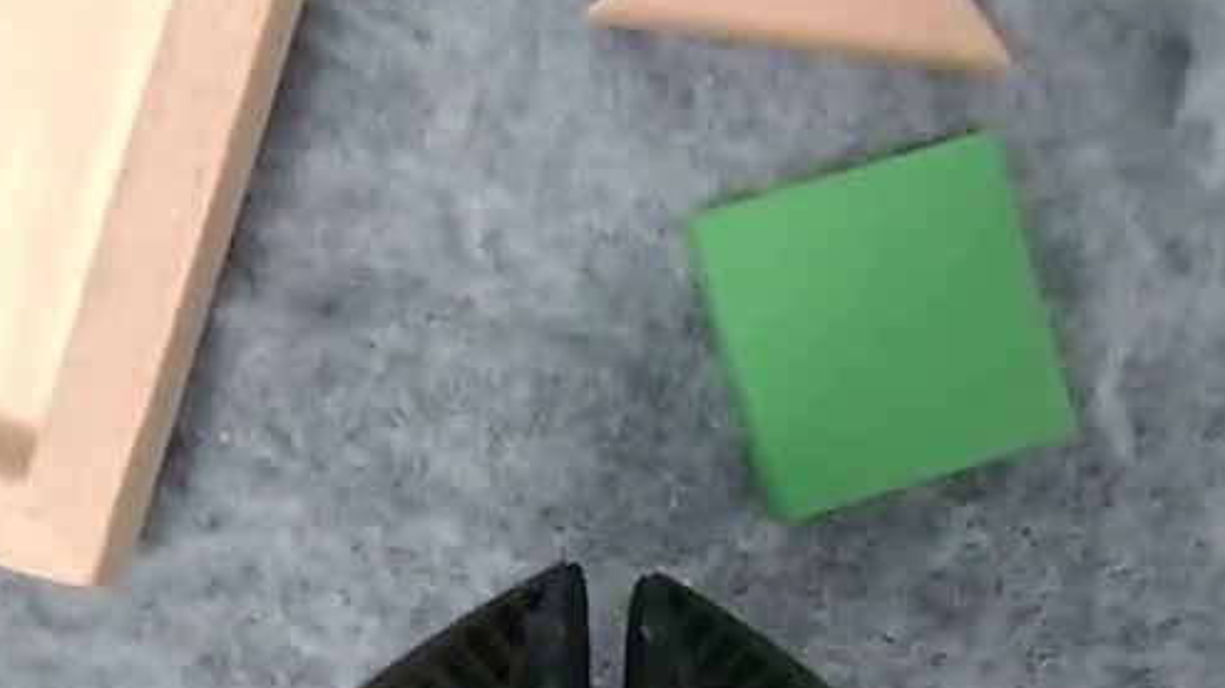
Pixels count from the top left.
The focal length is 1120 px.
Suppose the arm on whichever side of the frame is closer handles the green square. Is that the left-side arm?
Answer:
no
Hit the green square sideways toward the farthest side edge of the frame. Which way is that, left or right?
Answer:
left
